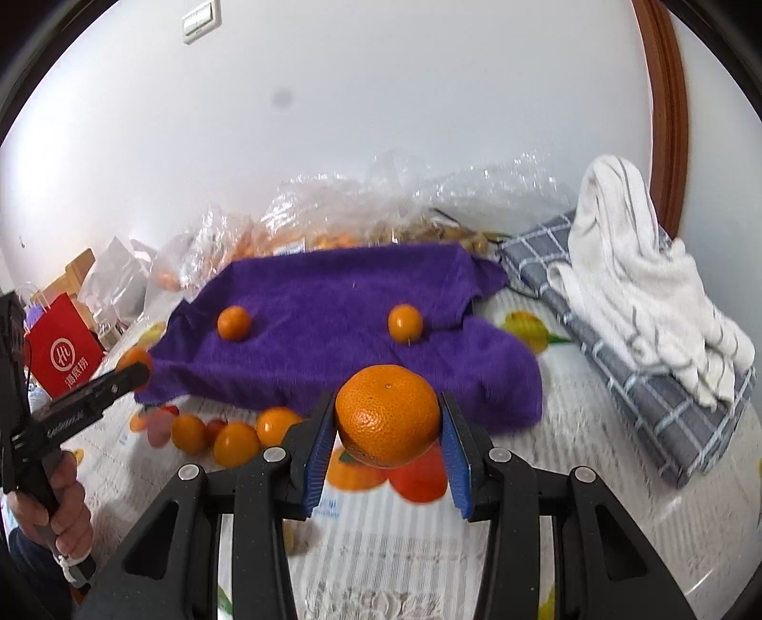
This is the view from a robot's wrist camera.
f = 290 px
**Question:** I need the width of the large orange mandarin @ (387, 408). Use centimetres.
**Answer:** Around 4 centimetres

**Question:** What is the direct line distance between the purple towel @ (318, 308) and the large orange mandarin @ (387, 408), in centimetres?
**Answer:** Around 24 centimetres

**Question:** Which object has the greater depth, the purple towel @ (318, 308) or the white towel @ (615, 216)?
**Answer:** The purple towel

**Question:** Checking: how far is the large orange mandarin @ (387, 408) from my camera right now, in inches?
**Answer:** Around 4 inches

